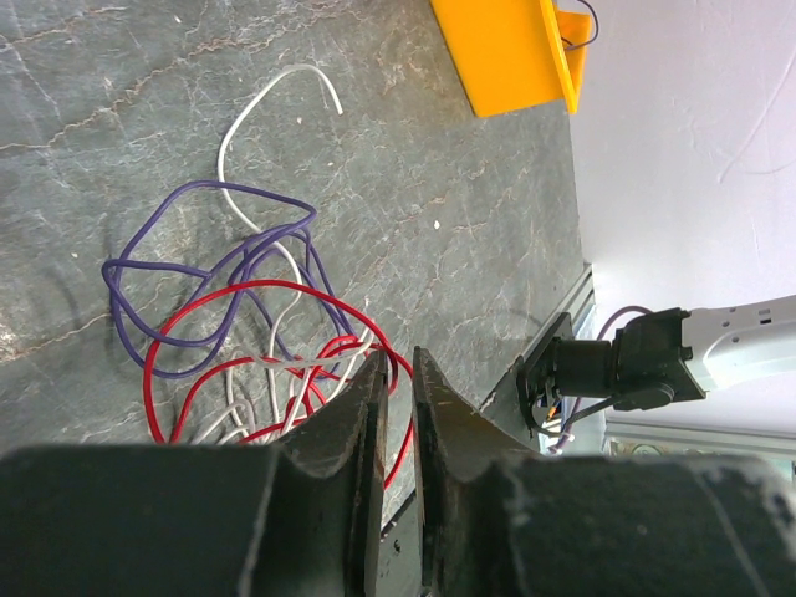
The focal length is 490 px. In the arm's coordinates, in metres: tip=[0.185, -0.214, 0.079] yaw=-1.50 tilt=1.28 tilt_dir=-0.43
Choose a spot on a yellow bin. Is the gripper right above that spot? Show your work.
Yellow bin: at (513, 61)
Spot straight below the gripper: (240, 364)
Error right in the image: about 0.183 m
Error up in the image: about 0.209 m
Image right, in the arm's axes = (cos(yaw), sin(yaw)) = (cos(-1.50), sin(-1.50)) = (0.071, -0.997)
Image up, in the arm's axes = (-sin(yaw), cos(yaw)) = (0.997, 0.071)
Move = error right * image right + error up * image up = 0.183 * (0.071, -0.997) + 0.209 * (0.997, 0.071) = (0.221, -0.168) m
Goal = tip + move = (0.185, -0.214) + (0.221, -0.168) = (0.406, -0.382) m
Length of the move = sqrt(0.221^2 + (-0.168)^2) = 0.278 m
Lined up (within 0.02 m)? 0.278 >= 0.02, so no
